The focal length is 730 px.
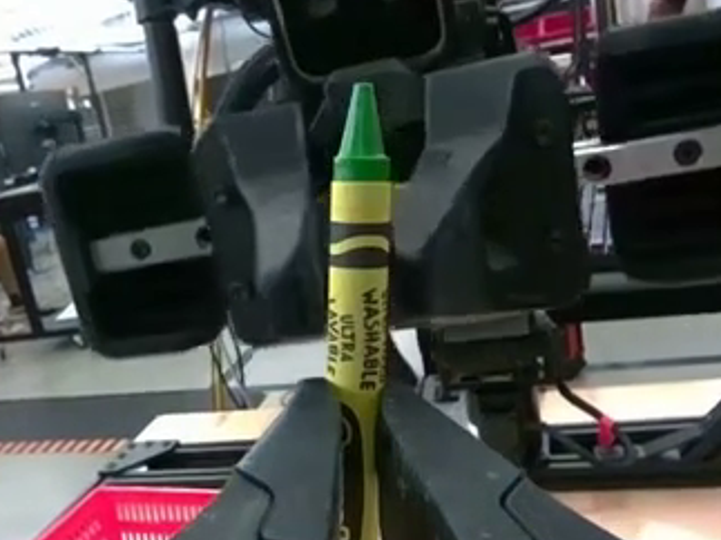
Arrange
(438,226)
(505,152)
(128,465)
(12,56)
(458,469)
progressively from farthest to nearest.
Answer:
1. (12,56)
2. (128,465)
3. (505,152)
4. (438,226)
5. (458,469)

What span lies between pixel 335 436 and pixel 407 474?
11mm

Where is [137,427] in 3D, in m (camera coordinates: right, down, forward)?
(-0.926, 0.650, 2.897)

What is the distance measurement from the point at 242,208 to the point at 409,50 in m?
0.068

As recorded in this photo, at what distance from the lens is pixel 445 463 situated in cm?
7.9

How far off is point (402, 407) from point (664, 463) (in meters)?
0.511

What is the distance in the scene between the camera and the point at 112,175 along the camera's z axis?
0.192 m

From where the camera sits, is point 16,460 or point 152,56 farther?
point 16,460

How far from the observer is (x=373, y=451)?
89mm

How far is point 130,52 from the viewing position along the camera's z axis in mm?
5017

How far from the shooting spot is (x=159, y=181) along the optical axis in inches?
7.72

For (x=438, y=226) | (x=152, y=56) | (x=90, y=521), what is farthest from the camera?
(x=152, y=56)

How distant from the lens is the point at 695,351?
8.875ft

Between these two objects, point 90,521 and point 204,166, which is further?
point 90,521

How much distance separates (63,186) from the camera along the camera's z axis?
19.2 cm

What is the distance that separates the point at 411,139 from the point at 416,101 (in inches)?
0.41

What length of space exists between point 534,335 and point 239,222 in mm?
405

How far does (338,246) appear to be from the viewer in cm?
9.8

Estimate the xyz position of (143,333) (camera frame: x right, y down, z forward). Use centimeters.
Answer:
(-6.4, 1.9, 20.6)

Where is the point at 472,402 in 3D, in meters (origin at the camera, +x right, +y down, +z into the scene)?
(0.086, 0.105, 0.575)

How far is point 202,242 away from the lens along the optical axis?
197 millimetres

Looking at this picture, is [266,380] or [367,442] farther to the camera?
[266,380]

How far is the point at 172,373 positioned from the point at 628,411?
302.5cm
